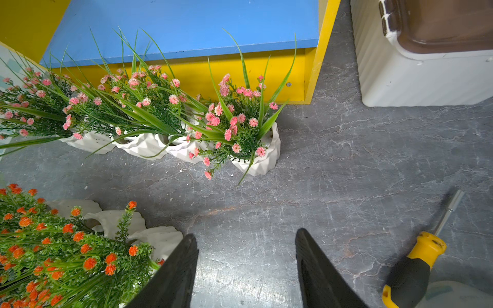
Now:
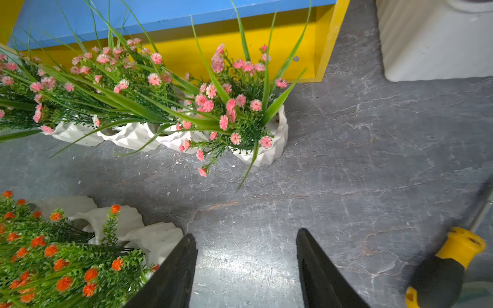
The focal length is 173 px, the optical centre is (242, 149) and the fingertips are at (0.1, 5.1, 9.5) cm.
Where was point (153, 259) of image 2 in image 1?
[157, 256]
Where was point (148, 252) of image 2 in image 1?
[153, 249]
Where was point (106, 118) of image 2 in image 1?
[125, 129]
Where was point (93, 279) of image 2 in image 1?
[113, 261]
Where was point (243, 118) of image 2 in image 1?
[243, 132]
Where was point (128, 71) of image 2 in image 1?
[149, 91]
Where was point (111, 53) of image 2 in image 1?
[137, 76]
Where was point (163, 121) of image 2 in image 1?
[173, 133]
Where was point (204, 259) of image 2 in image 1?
[202, 261]
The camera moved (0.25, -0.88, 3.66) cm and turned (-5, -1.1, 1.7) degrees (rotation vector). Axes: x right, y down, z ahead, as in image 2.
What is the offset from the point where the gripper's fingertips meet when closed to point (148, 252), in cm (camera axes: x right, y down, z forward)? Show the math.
Match in image 1: (153, 249)
Lens distortion: small
With the camera's turn undone = (153, 249) rotated by (5, 1.1, -1.7) degrees = (164, 231)
Disparity in y = 231 - 252 = -21 px
Pixels from centre = 231 - 149 = 82 px
Depth = (focal length * move down - pixels from centre * move ahead) / disparity = (173 * (-0.88) - 82 * 3.66) / (-21) = (-152.24 - 300.12) / (-21) = -452.36 / (-21) = 21.5 cm
Right of the camera ≈ -11.7 cm
Down from the camera ≈ 12.1 cm
Offset = (right, down, depth) - fingertips = (-11.7, 12.1, 21.5) - (0.1, 5.1, 9.5) = (-11.8, 7.0, 12.0) cm
If I closed now, would that point be between the fingertips? no
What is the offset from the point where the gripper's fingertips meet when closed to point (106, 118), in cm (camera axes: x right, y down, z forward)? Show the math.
Match in image 1: (125, 129)
Lens distortion: small
With the camera's turn undone = (125, 129) rotated by (5, 1.1, -1.7) degrees = (128, 117)
Disparity in x = 128 - 106 = 22 px
Pixels from centre = 128 - 242 = -114 px
Depth = (focal length * move right - pixels from centre * move ahead) / disparity = (173 * 0.25 - (-114) * 3.66) / 22 = (43.25 - (-417.24)) / 22 = 460.49 / 22 = 20.9 cm
Right of the camera ≈ -16.5 cm
Down from the camera ≈ -3.4 cm
Offset = (right, down, depth) - fingertips = (-16.5, -3.4, 20.9) - (0.1, 5.1, 9.5) = (-16.6, -8.5, 11.4) cm
If I closed now, would that point be between the fingertips? no
